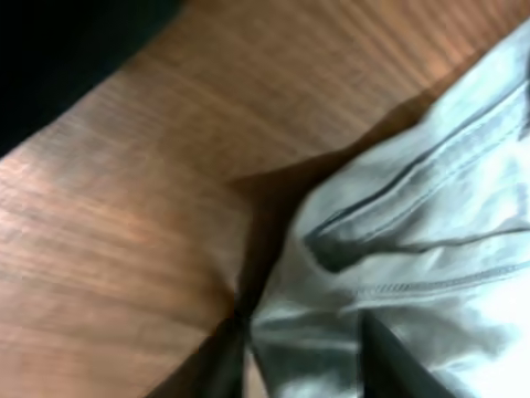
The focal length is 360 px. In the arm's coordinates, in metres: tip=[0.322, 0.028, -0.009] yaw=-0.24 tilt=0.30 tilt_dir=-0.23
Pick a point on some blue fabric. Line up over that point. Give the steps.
Blue fabric: at (305, 359)
Going straight down, the gripper lands at: (299, 321)
Offset right in the picture ~ 0.001 m
Offset up in the picture ~ -0.013 m
Picture right, in the arm's axes = (cos(yaw), sin(yaw)) = (cos(-0.24), sin(-0.24)) = (0.971, -0.238)
Picture up, in the arm's axes = (-sin(yaw), cos(yaw)) = (0.238, 0.971)
Move = offset right * picture right + offset up * picture up = 0.001 * (0.971, -0.238) + (-0.013) * (0.238, 0.971) = (-0.002, -0.013) m
Goal = tip + move = (0.322, 0.028) + (-0.002, -0.013) = (0.320, 0.015) m
Length of the move = sqrt((-0.002)**2 + (-0.013)**2) = 0.013 m
Lined up before the move (within 0.02 m)? 0.013 < 0.02, so yes
